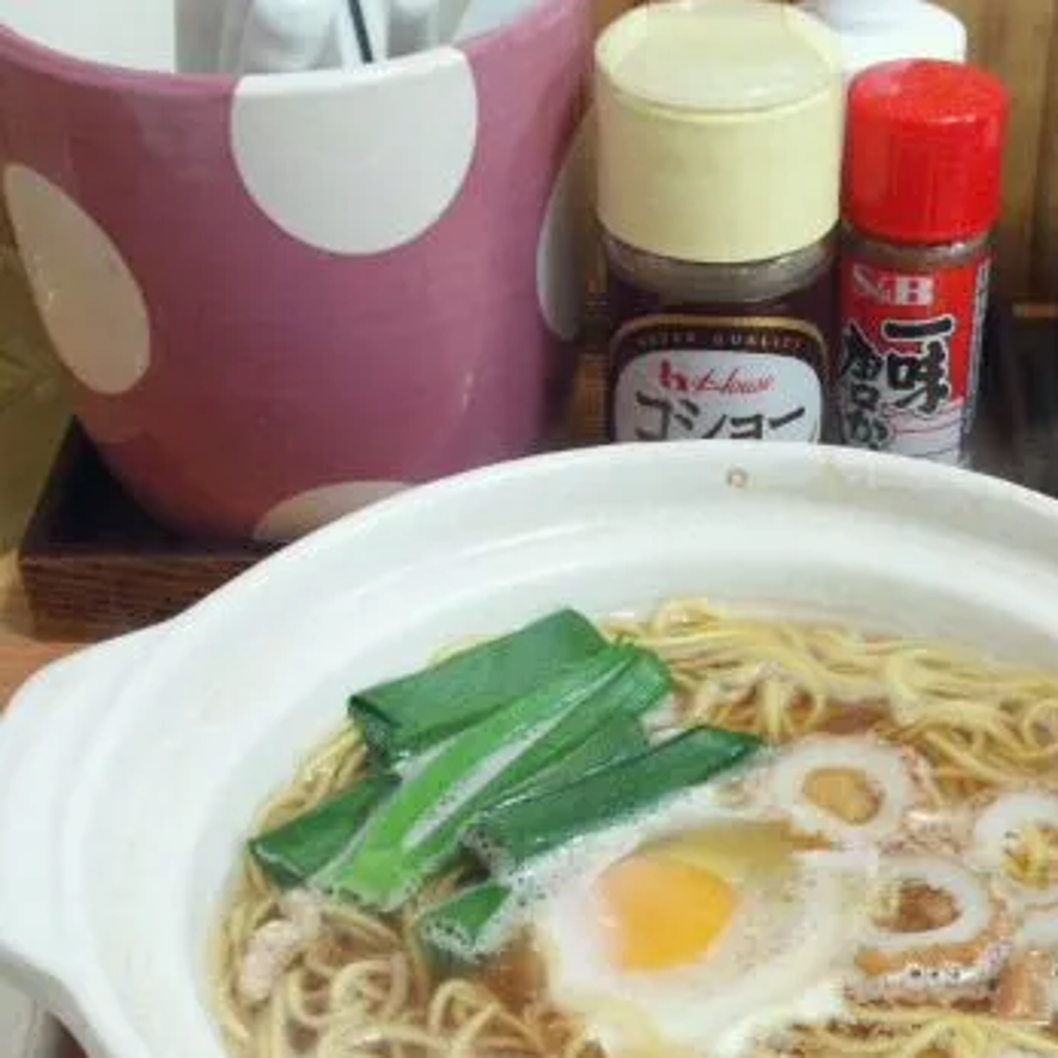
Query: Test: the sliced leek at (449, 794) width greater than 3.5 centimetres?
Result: No.
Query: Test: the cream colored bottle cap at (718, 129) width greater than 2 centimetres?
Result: Yes.
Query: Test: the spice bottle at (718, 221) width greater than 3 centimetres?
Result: Yes.
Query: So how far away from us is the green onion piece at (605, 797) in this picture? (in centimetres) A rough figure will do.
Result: I'd say 62 centimetres.
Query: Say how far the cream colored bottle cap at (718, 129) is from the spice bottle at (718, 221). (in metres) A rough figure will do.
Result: Just about 0.02 metres.
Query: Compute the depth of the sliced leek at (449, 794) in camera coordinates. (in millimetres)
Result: 617 millimetres from the camera.
